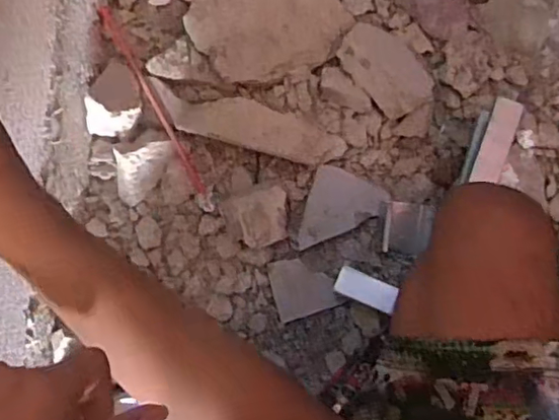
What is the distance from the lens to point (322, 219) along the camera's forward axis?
29.63 inches

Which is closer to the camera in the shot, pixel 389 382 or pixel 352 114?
pixel 389 382

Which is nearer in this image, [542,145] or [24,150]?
[24,150]

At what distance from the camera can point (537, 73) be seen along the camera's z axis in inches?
30.08

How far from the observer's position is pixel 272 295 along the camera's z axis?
2.506 feet

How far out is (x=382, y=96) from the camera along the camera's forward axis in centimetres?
73.3

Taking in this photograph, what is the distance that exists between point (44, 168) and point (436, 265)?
0.432 meters

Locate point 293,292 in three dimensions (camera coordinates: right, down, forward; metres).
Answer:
(0.019, 0.110, 0.771)

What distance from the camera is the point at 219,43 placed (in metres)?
0.732

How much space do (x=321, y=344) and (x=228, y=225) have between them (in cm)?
20.0

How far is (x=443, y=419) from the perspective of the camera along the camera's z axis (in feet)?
1.434

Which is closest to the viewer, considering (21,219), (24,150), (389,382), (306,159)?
(21,219)

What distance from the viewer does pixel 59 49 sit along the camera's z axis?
66.5 cm

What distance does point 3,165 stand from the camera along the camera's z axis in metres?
0.323

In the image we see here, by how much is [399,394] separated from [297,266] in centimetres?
32.5

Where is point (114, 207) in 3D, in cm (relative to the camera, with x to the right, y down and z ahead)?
(-21.2, -0.3, 78.3)

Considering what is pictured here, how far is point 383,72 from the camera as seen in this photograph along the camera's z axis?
0.718 metres

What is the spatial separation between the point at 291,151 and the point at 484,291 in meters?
0.353

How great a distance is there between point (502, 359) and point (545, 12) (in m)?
0.547

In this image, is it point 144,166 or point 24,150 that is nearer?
point 24,150

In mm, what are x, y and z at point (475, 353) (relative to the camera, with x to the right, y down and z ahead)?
(148, 108, 425)

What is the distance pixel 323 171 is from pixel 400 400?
35.4 cm

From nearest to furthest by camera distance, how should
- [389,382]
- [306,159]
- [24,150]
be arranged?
1. [389,382]
2. [24,150]
3. [306,159]
